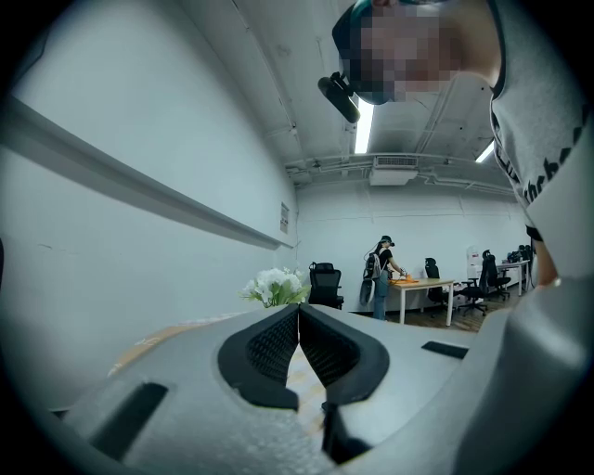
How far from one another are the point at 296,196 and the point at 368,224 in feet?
5.97

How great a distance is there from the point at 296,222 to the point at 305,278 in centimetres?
131.0

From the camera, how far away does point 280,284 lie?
0.31m

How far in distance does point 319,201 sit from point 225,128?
249.4 cm

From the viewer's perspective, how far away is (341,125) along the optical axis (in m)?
1.92

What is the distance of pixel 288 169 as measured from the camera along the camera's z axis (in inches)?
109.30

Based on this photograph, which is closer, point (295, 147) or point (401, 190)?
point (295, 147)

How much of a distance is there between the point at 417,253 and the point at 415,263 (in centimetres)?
20.5

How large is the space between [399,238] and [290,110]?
3128mm

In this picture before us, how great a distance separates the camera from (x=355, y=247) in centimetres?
281.7

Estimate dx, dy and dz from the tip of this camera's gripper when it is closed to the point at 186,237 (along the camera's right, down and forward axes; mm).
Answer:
(-886, -29, 831)

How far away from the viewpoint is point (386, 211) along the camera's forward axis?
2.78 meters

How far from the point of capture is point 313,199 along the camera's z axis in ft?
10.77

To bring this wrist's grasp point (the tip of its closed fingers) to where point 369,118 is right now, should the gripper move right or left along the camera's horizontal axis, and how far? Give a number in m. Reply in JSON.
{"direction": "right", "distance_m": 0.907}

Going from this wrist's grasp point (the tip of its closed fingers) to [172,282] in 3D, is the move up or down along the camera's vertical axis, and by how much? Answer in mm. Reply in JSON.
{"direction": "down", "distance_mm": 300}

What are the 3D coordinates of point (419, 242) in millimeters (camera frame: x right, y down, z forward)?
(2656, 187, 2453)

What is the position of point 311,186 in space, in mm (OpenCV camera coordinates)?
(371, -1205, 3368)

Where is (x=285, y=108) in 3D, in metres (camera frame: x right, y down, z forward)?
(-0.146, -1.654, 1.455)

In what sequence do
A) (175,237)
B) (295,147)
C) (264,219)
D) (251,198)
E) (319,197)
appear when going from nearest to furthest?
(175,237), (251,198), (264,219), (295,147), (319,197)

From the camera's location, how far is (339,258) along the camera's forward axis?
2854mm

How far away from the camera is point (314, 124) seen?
1954 mm

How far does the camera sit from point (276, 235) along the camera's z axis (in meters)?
2.24

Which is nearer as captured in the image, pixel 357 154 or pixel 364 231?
pixel 357 154

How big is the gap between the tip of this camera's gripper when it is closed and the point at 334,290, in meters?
2.16

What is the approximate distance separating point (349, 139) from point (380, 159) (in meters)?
0.74

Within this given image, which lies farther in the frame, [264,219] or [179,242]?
[264,219]

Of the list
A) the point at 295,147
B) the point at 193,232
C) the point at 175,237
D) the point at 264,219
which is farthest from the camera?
the point at 295,147
